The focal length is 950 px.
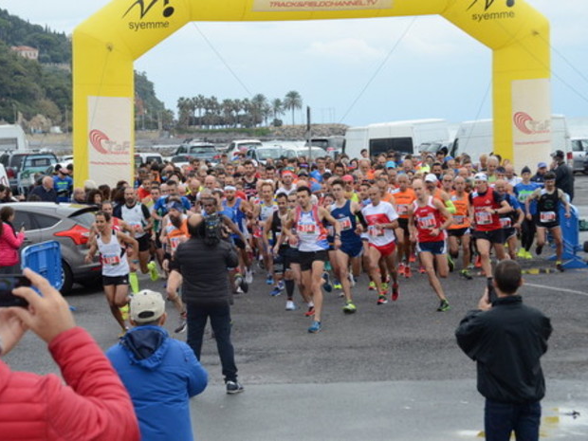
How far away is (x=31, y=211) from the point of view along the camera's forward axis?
599 inches

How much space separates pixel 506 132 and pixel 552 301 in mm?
9062

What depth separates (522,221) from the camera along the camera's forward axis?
53.6ft

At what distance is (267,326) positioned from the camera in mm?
12278

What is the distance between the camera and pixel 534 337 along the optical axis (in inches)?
215

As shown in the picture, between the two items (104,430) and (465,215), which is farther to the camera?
(465,215)

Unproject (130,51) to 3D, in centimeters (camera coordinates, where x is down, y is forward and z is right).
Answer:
(-349, 1964, -338)

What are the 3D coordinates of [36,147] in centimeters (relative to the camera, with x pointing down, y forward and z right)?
(-595, 7727, -2098)

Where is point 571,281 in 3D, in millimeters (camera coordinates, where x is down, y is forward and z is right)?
(951, 14955, 4347)

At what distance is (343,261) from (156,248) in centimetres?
440

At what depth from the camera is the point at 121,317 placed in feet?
37.9

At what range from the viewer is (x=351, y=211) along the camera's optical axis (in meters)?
13.2

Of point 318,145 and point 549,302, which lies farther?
point 318,145

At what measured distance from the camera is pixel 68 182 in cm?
2187

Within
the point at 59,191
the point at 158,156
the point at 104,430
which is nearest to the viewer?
the point at 104,430

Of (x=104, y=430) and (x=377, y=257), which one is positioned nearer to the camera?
(x=104, y=430)

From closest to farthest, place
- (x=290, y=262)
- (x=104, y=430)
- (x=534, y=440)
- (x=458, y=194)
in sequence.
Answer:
(x=104, y=430) → (x=534, y=440) → (x=290, y=262) → (x=458, y=194)

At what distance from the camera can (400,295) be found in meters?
14.3

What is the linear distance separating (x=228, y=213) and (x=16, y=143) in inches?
1249

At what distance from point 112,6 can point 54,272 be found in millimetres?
8043

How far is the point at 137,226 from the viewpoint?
48.8ft

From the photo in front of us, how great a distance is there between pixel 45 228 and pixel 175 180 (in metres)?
2.17

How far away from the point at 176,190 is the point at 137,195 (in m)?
1.45
